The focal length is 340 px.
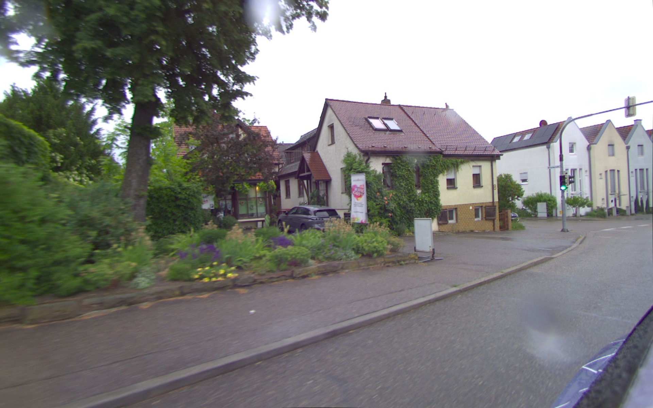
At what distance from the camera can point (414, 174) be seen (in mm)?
17545

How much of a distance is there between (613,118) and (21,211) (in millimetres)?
48953

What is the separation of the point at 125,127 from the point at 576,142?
1677 inches

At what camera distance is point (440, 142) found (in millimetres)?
18723

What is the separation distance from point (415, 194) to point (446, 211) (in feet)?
8.27

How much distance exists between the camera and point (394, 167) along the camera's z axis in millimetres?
16915

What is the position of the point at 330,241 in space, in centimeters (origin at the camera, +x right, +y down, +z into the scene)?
(18, 91, 769)

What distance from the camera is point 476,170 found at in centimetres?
1958

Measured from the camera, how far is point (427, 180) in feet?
58.0

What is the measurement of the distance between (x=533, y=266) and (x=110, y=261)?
8.97 meters

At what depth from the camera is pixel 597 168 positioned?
36.0m

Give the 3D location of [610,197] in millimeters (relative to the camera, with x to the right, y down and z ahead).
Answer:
(31437, -311, 36726)

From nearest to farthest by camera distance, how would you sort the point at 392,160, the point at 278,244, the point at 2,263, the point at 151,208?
the point at 2,263
the point at 278,244
the point at 151,208
the point at 392,160

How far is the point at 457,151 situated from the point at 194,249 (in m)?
16.4

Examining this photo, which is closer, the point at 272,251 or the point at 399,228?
the point at 272,251

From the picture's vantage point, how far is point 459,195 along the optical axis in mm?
19409

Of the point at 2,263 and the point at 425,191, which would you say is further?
the point at 425,191

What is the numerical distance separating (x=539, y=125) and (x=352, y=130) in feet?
107

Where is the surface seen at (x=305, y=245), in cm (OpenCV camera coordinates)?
(-36, 97, 748)

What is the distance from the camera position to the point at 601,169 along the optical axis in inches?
1418

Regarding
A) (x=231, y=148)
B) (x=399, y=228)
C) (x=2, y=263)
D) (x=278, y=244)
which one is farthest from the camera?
(x=399, y=228)

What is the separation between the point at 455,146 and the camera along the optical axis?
1888cm

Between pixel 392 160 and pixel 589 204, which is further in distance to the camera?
pixel 589 204
